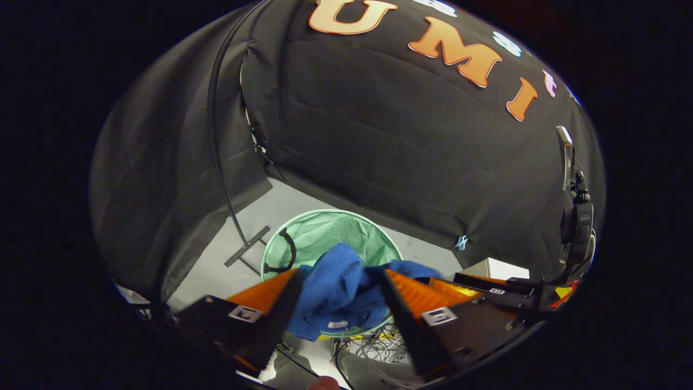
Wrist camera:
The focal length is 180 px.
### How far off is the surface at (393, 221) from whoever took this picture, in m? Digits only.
1.048

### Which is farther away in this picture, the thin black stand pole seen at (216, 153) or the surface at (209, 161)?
surface at (209, 161)

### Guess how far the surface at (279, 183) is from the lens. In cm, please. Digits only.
103.4

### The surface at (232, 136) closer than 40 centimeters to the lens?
No.

